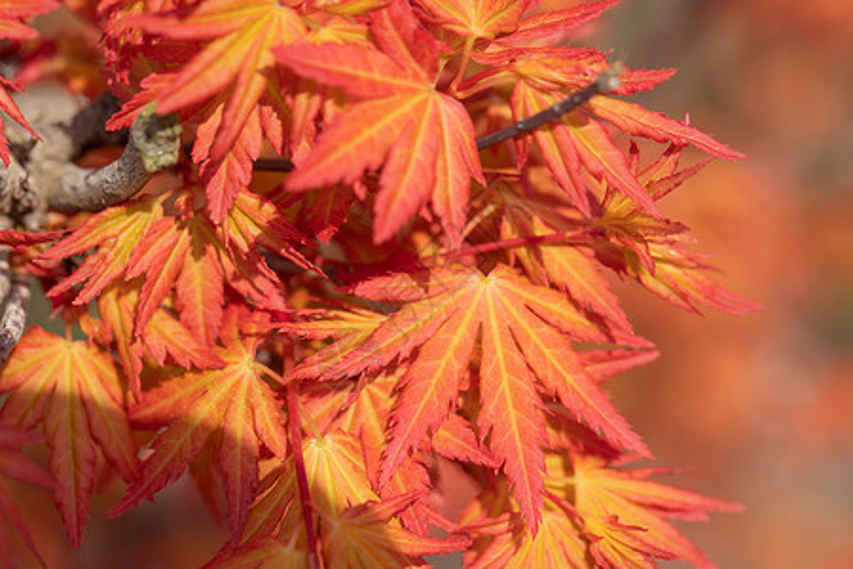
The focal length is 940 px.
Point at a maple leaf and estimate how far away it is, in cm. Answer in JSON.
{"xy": [503, 368], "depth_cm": 17.3}
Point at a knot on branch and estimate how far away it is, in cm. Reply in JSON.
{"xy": [156, 139], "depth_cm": 16.7}
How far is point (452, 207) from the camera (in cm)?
15.1
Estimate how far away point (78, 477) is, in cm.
17.6
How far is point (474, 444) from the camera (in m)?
0.175
